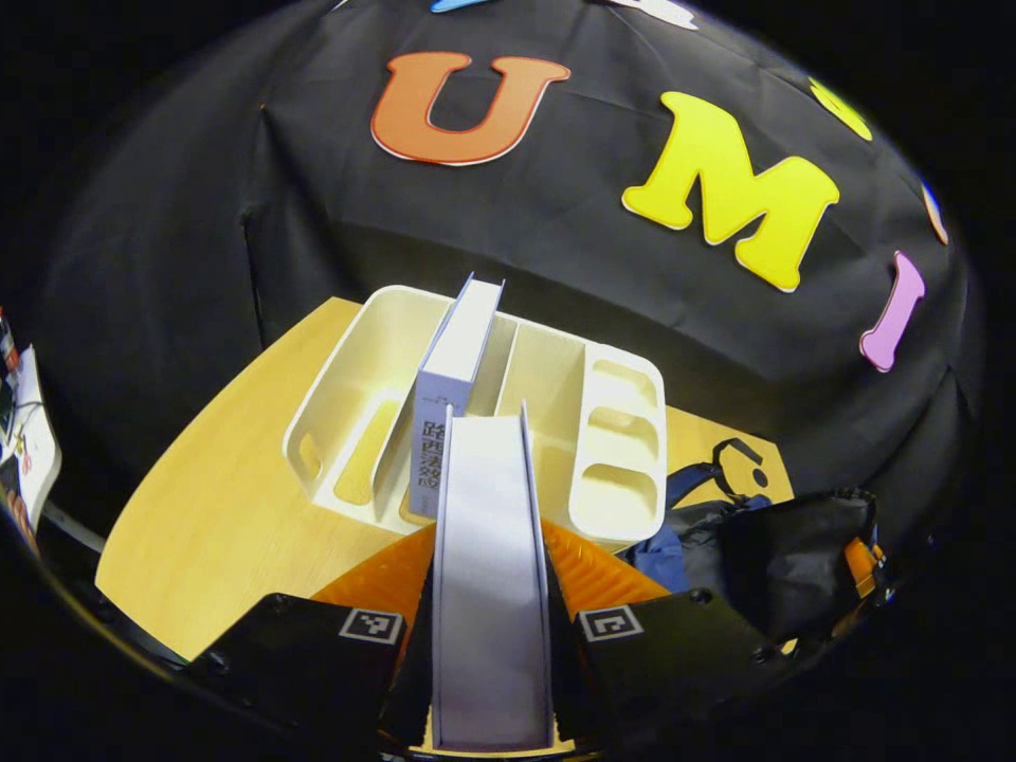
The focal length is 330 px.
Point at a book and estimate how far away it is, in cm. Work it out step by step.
Pixel: (450, 363)
Edges: (414, 385), (468, 401)
Size in pixels = √((468 − 414)² + (401 − 385)²) = 56 px
True size ≈ 3.2 cm
Depth = focal length × true size ÷ size in pixels = 330 × 3.2 ÷ 56 = 18.9 cm
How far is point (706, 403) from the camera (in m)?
0.592
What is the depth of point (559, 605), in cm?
7.7
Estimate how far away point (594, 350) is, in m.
0.349
